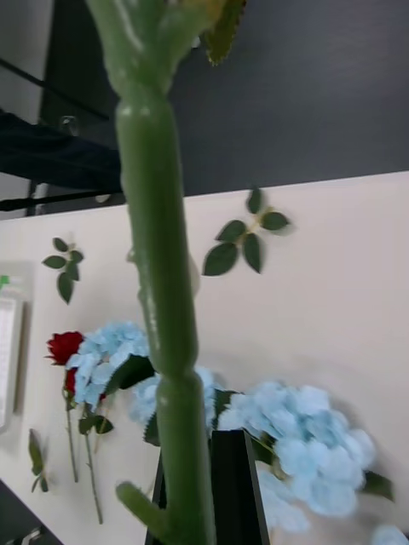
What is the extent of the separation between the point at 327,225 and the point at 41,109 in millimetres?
2765

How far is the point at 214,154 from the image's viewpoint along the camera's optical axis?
1504 mm

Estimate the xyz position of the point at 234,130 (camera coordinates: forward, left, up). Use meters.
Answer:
(1.449, -0.150, 0.621)

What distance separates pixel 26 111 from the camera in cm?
241.7

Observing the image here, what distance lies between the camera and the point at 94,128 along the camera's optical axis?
2078 mm

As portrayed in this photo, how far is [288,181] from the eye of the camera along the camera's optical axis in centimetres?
128.5

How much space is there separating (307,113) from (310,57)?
8.65 inches

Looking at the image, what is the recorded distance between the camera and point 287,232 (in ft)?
1.49

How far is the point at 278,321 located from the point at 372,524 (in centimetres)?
24.3

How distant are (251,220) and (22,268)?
725 millimetres

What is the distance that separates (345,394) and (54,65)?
299.8cm

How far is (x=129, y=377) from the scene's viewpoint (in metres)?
0.53

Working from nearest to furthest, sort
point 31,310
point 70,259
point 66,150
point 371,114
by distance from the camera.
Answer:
1. point 70,259
2. point 31,310
3. point 371,114
4. point 66,150

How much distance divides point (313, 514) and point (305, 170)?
1112 mm

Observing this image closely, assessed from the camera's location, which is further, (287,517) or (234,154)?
(234,154)

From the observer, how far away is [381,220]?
38.5 cm

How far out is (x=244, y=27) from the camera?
1451mm

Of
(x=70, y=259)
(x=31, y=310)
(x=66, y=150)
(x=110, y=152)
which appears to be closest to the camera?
(x=70, y=259)

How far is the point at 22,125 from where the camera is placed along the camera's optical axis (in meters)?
1.18

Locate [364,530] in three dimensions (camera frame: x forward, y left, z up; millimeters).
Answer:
(368, -182, -285)

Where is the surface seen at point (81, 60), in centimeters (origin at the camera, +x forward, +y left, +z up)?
(226.3, 81.2, 145.6)

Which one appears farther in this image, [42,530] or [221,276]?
[42,530]
